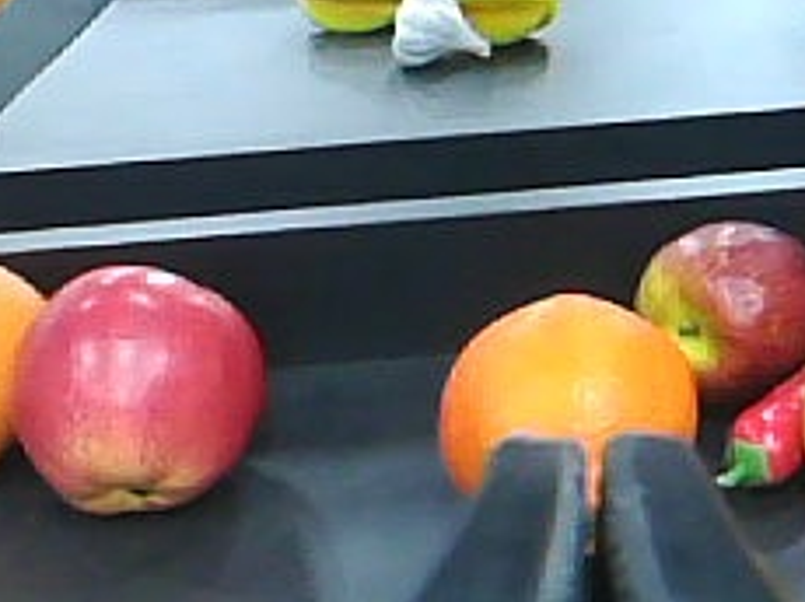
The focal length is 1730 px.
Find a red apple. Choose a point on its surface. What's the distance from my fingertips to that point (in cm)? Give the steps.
Where the fingertips would meet: at (596, 554), depth ≈ 12.0 cm
Red apple: at (141, 393), depth ≈ 65.3 cm
Ahead = object depth - fingertip depth = 65.3 - 12.0 = 53.3 cm
Right of the fingertips ≈ -17.0 cm
Down from the fingertips ≈ 7.2 cm
Straight-line distance = √(ahead² + right² + down²) = √(53.3² + (-17.0)² + 7.2²) = 56.4 cm
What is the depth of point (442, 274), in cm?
79.1
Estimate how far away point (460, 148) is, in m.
0.89
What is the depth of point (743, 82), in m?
1.14
